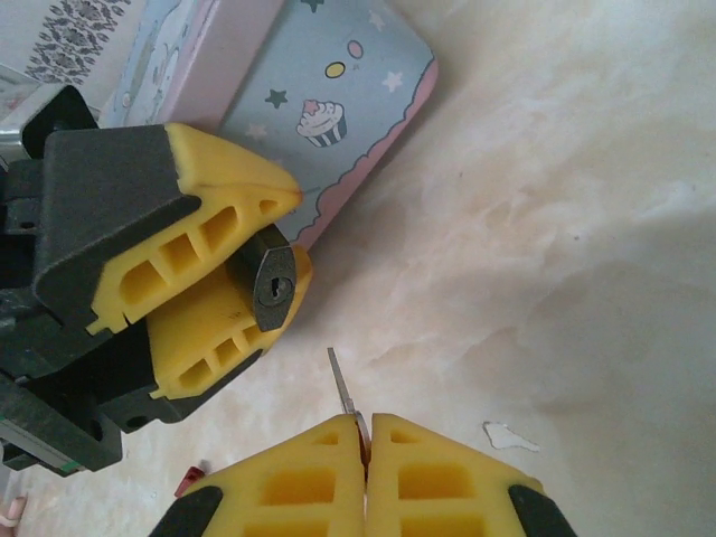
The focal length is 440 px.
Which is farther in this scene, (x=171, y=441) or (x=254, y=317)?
(x=171, y=441)

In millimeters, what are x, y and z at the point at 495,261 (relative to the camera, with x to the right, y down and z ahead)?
(43, -4, 139)

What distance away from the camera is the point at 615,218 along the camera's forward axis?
0.381 ft

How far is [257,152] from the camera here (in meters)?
0.157

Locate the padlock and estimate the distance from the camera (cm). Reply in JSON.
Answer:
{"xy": [272, 289], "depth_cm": 13.5}

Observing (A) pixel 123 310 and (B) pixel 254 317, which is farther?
(B) pixel 254 317

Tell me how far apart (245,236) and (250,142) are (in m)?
0.050

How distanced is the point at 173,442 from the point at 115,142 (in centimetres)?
19.9

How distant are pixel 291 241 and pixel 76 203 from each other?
3.41 inches

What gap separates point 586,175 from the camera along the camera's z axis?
12.4 cm

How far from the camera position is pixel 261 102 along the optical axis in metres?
0.147

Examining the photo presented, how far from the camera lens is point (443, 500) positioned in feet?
0.197

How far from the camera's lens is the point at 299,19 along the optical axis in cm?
13.6

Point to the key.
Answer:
(342, 392)

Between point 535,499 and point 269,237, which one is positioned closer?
point 535,499

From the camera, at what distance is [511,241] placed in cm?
13.6

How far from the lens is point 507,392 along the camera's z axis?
12.5 centimetres

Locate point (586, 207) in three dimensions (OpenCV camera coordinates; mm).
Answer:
(64, -18, 122)
